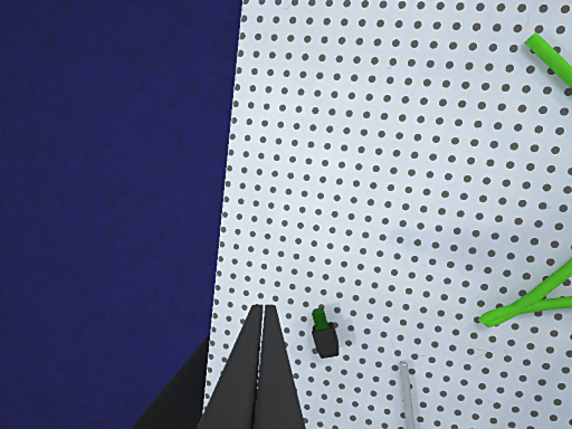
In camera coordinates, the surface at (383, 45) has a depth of 0.171 meters.
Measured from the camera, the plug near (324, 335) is 0.183 meters away.
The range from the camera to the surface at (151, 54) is 1.116 meters.
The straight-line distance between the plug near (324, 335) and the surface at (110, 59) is 1.409 meters.
